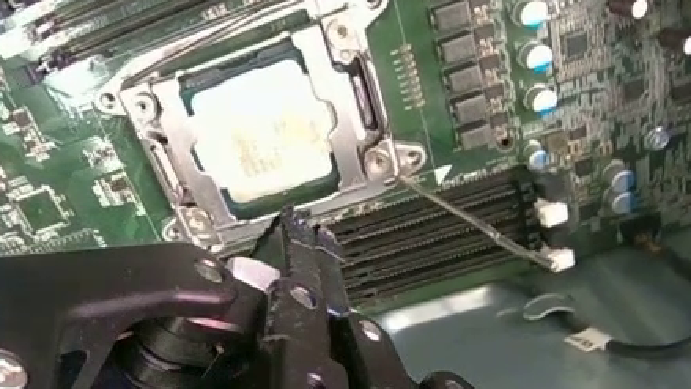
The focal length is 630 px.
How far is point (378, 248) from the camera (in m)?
0.241
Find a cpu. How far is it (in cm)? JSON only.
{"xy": [265, 134], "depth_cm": 21.3}
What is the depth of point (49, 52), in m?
0.200
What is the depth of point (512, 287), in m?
0.249
